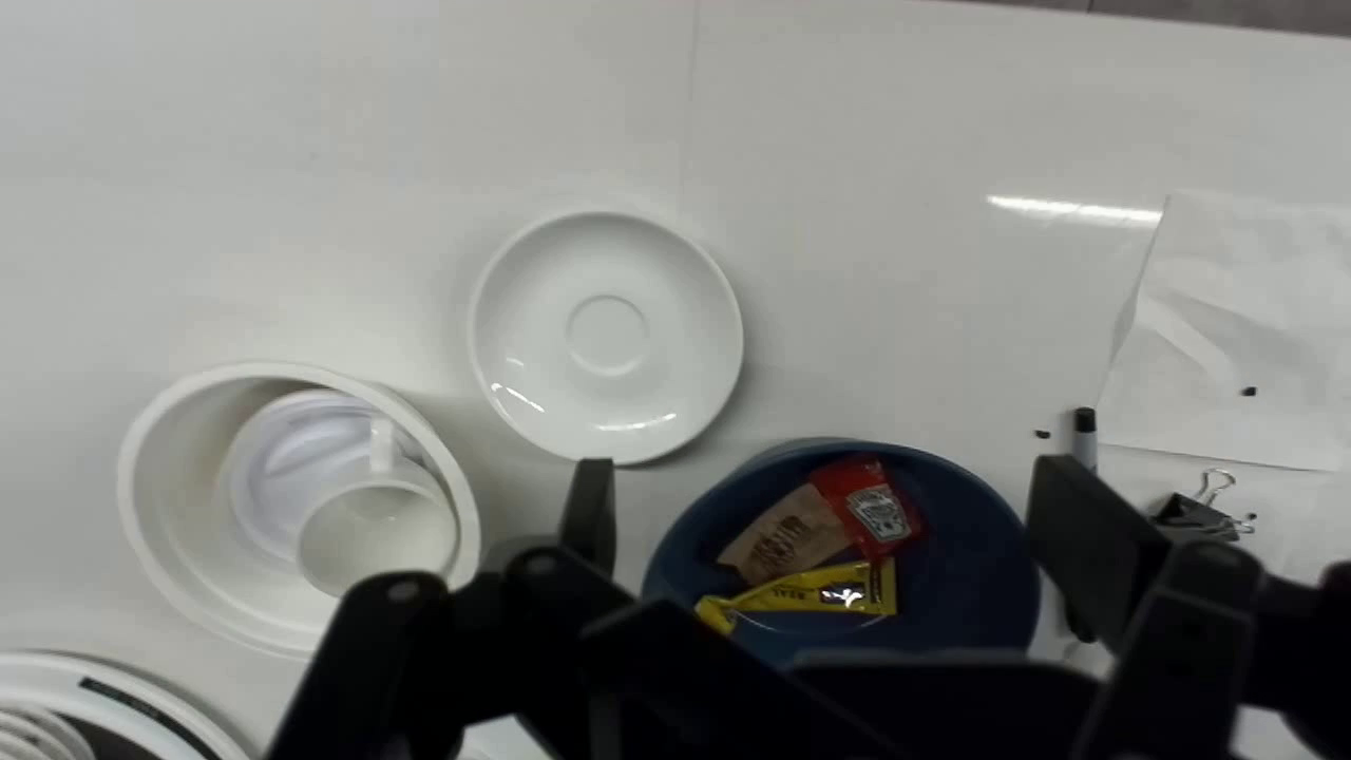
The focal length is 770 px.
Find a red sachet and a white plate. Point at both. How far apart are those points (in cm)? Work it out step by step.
Red sachet: pixel (874, 508), depth ≈ 36.9 cm
White plate: pixel (603, 312), depth ≈ 35.4 cm
Difference across the image ≈ 15.7 cm
Depth difference = 36.9 - 35.4 = 1.5 cm
Distance = √(difference across the image² + depth difference²) = √(15.7² + 1.5²) = 15.8 cm
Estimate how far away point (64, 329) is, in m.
0.37
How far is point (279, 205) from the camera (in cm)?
34.4
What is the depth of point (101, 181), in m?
0.34
